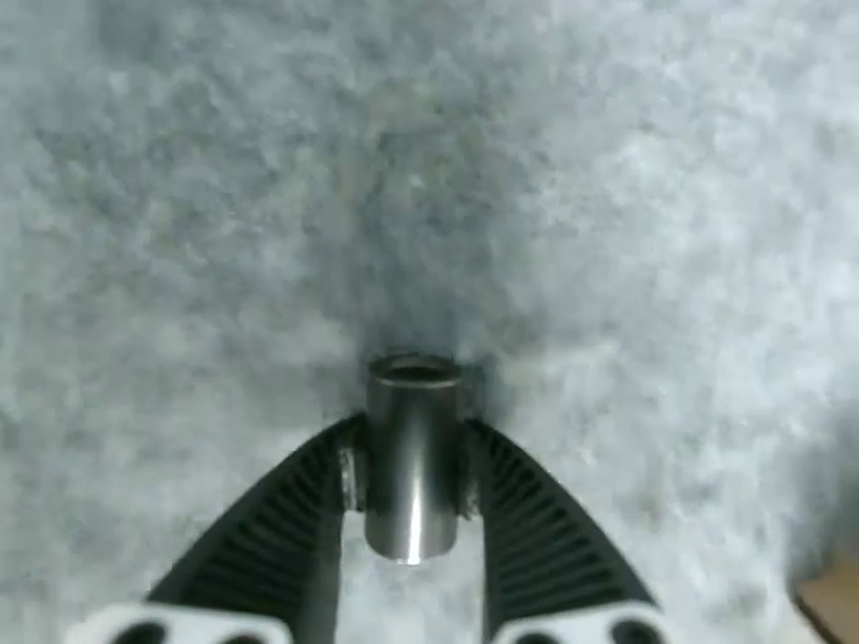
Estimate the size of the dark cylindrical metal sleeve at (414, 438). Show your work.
Real size ≈ 3.8 cm
Endpoints: (413, 562), (416, 356)
Apparent size = sqrt((416 - 413)^2 + (562 - 356)^2) = 206 px
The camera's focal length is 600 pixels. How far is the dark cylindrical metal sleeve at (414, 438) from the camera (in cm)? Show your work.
Depth = focal length * real size / apparent size = 600 * 3.8 / 206 = 11.1 cm
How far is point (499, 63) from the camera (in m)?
0.105
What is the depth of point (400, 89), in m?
0.106
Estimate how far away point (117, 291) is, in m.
0.115
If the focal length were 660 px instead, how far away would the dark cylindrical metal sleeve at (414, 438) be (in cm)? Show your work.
Depth = focal length * real size / apparent size = 660 * 3.8 / 206 = 12.2 cm
